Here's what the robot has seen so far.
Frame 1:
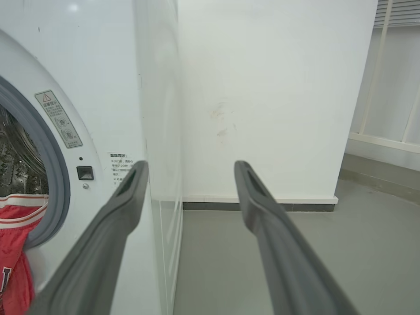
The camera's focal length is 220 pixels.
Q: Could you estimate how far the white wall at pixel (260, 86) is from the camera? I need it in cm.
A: 86 cm
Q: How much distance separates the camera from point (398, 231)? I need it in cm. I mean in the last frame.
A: 95 cm
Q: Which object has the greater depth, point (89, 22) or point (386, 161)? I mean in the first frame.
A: Point (386, 161)
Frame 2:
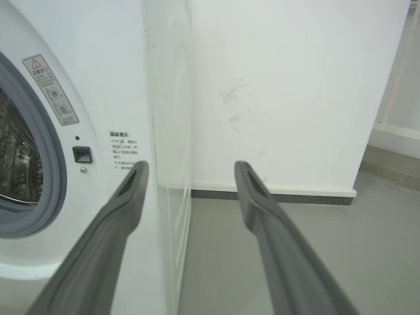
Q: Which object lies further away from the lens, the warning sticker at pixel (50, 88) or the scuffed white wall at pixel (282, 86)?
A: The scuffed white wall
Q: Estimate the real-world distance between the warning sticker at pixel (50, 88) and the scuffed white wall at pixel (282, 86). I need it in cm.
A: 75 cm
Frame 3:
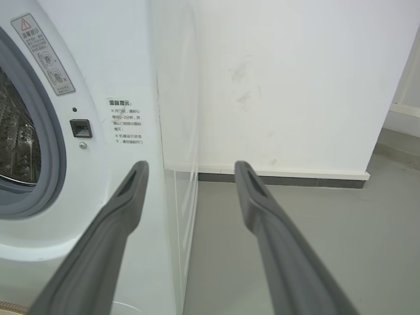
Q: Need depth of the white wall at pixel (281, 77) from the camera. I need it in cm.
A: 78 cm
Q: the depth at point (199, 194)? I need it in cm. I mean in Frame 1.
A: 103 cm
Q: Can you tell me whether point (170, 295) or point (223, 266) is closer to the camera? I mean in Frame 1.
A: Point (170, 295)
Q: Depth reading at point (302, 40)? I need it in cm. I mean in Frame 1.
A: 80 cm
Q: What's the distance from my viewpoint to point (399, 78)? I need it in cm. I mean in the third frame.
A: 77 cm
